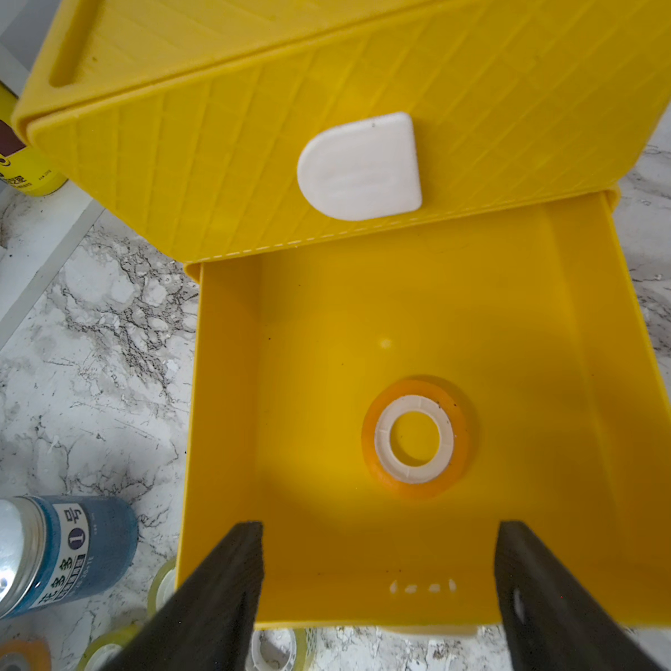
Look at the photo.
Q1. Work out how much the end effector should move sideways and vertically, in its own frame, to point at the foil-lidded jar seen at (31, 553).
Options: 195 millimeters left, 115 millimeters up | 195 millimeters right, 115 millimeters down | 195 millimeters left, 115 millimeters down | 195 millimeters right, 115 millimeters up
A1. 195 millimeters left, 115 millimeters down

